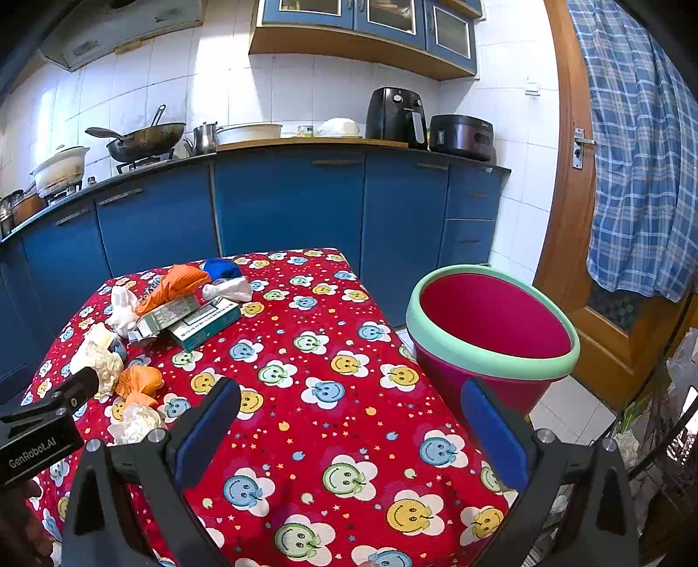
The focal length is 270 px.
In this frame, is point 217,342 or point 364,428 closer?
point 364,428

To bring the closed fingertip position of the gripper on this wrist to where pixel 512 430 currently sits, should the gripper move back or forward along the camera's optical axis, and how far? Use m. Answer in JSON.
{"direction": "back", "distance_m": 0.062}

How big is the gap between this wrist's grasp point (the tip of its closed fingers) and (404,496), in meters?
0.104

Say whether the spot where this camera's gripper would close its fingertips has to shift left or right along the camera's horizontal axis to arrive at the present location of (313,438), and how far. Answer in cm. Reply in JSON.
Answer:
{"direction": "left", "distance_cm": 2.9}

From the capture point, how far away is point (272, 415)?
20.8 centimetres

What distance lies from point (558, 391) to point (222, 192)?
142.9 centimetres

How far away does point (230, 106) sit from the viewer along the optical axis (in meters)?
0.855

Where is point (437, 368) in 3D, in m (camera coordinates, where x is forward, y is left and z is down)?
(0.269, -0.094, 0.070)

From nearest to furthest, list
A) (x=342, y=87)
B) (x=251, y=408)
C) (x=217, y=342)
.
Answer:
(x=251, y=408), (x=217, y=342), (x=342, y=87)

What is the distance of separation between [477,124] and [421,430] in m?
1.207

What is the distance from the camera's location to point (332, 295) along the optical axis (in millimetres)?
385

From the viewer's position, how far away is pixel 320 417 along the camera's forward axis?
20.9 cm

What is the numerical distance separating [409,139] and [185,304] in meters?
1.012

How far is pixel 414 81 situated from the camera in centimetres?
110.3

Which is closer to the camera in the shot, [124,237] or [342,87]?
[124,237]

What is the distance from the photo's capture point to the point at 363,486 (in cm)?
15.4

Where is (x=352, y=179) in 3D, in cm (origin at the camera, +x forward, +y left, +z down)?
(77.7, -0.8, -38.8)

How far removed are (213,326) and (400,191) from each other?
78.9cm

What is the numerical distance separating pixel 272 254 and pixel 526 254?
114.7cm

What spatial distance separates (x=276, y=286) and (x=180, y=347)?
181 mm

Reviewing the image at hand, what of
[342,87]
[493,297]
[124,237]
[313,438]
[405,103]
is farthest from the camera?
[342,87]

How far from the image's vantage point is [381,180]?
82.2 cm

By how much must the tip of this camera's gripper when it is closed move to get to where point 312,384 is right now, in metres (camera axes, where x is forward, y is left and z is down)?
(0.110, 0.036, 0.040)

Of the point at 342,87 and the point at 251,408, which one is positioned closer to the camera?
the point at 251,408

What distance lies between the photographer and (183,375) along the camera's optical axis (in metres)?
0.237

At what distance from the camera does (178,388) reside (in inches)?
8.67

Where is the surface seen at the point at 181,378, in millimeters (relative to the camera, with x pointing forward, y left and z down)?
(232, 176, 79)
